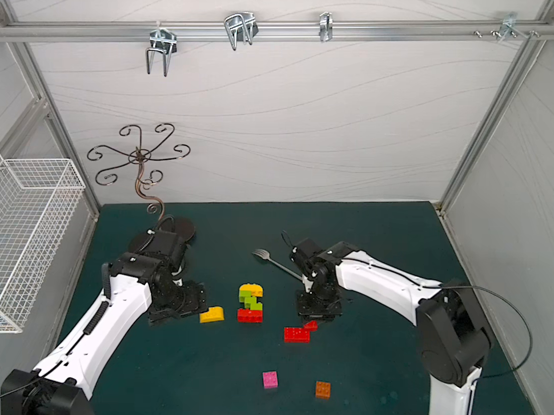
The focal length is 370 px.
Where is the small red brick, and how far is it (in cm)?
(245, 315), 95.9 cm
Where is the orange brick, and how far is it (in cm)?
(323, 388), 84.1 cm
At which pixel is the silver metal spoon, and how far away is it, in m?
(259, 252), 1.107 m
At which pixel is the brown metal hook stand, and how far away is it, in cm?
(182, 230), 113.9 cm
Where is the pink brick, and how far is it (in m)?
(270, 379), 0.857 m
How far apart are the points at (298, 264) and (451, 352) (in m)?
0.352
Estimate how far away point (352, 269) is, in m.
0.642
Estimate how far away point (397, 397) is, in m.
0.847
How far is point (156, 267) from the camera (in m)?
0.577
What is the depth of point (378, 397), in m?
0.848
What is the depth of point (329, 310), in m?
0.826
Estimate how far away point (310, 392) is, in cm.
84.9
